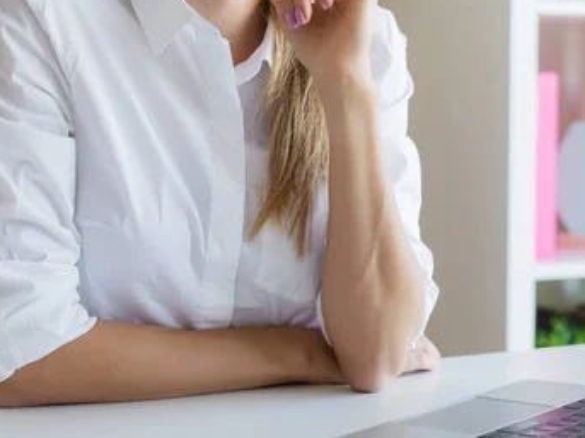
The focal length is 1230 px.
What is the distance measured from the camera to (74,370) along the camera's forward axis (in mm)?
1123

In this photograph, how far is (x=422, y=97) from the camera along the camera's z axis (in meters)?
2.35

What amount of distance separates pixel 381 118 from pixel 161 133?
0.27 metres

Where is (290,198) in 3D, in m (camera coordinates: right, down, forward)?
(0.00, -0.02, 1.40)

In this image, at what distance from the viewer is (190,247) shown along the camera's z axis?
1380 millimetres

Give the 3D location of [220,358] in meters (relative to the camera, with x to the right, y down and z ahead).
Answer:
(-0.07, 0.13, 1.15)

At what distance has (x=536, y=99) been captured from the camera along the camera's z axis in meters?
2.11

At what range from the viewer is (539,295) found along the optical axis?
2.53m

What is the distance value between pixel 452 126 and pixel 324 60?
2.95ft

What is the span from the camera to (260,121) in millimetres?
1438

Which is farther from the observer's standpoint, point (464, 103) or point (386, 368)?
point (464, 103)

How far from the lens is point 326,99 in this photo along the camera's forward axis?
1.38 metres

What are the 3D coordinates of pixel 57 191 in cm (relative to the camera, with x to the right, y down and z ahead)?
(-24, -3, 127)

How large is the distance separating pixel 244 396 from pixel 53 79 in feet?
1.42

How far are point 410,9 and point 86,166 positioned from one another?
1161 mm

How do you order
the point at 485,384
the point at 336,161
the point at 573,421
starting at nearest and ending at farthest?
the point at 573,421, the point at 485,384, the point at 336,161

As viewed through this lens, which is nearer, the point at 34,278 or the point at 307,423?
the point at 307,423

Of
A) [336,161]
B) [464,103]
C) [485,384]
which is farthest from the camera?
[464,103]

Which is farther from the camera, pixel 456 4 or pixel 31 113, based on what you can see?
pixel 456 4

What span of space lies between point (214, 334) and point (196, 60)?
34 centimetres

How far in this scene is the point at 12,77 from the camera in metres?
1.28

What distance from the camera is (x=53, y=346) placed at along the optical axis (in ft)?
3.83

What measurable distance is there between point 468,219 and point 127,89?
3.31 feet
